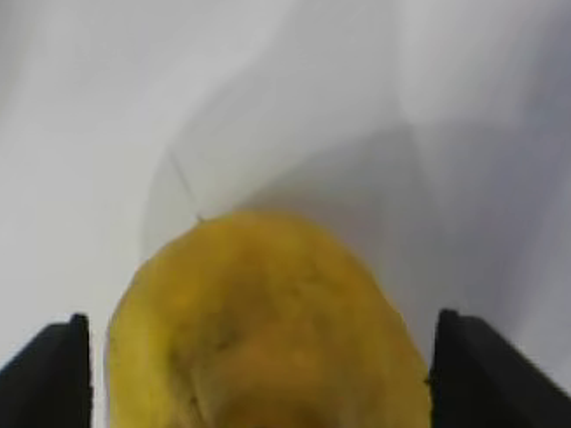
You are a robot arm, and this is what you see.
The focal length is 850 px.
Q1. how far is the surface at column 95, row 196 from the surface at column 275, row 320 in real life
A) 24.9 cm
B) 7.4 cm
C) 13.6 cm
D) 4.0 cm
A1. B

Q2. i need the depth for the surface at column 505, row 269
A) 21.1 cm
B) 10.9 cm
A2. A

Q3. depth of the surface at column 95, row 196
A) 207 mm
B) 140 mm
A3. A

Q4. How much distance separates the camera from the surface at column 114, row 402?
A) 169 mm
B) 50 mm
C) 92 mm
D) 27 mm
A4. A

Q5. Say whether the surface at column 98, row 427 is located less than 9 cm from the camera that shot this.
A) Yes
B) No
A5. B

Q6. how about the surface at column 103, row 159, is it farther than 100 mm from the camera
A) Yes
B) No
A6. A

